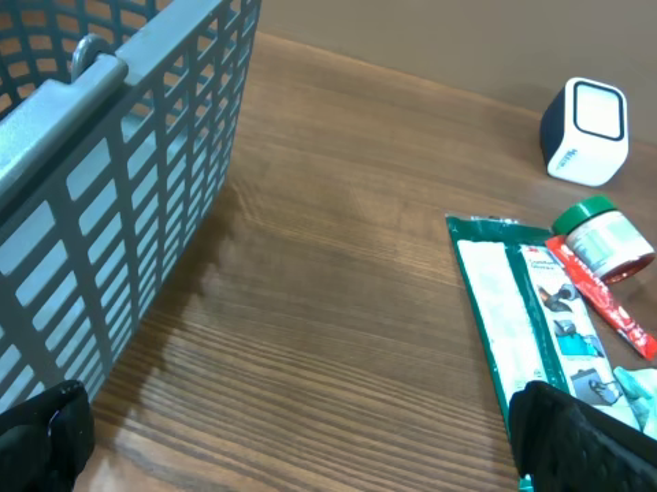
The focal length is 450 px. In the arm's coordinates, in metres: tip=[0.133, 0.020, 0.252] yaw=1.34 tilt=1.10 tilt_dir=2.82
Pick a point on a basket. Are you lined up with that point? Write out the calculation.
Basket: pixel (52, 135)
Spot straight below the gripper: below the picture
Offset right in the picture: about -0.071 m
Offset up in the picture: about 0.067 m
Picture right, in the arm's axes = (cos(yaw), sin(yaw)) = (cos(1.34), sin(1.34)) = (0.229, 0.973)
Picture up, in the arm's axes = (-sin(yaw), cos(yaw)) = (-0.973, 0.229)
Move = offset right * picture right + offset up * picture up = -0.071 * (0.229, 0.973) + 0.067 * (-0.973, 0.229) = (-0.081, -0.054) m
New position = tip + move = (0.133, 0.020) + (-0.081, -0.054) = (0.052, -0.034) m
Length of the move = sqrt((-0.081)^2 + (-0.054)^2) = 0.097 m
Lined up (within 0.02 m)? 0.097 >= 0.02, so no
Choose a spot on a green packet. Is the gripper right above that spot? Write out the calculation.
Green packet: pixel (542, 346)
Spot straight below the gripper: below the picture
Offset right in the picture: about 0.274 m
Offset up in the picture: about 0.145 m
Picture right, in the arm's axes = (cos(yaw), sin(yaw)) = (cos(1.34), sin(1.34)) = (0.229, 0.973)
Picture up, in the arm's axes = (-sin(yaw), cos(yaw)) = (-0.973, 0.229)
Move = offset right * picture right + offset up * picture up = 0.274 * (0.229, 0.973) + 0.145 * (-0.973, 0.229) = (-0.078, 0.300) m
New position = tip + move = (0.133, 0.020) + (-0.078, 0.300) = (0.055, 0.320) m
Length of the move = sqrt((-0.078)^2 + 0.300^2) = 0.310 m
Lined up (within 0.02 m)? 0.310 >= 0.02, so no
